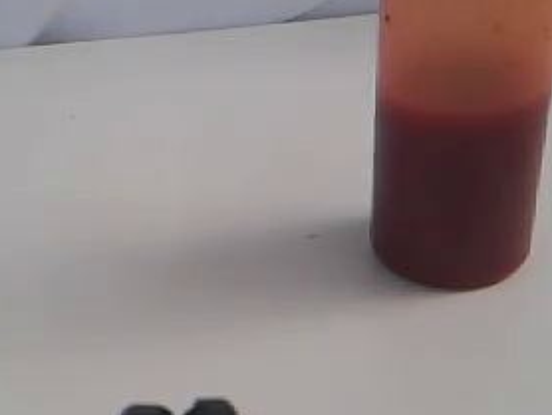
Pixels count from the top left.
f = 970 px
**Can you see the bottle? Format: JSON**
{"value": true}

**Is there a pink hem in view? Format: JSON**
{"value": false}

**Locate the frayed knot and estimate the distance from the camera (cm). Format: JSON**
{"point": null, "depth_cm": null}

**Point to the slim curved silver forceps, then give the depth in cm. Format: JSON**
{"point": null, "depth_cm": null}

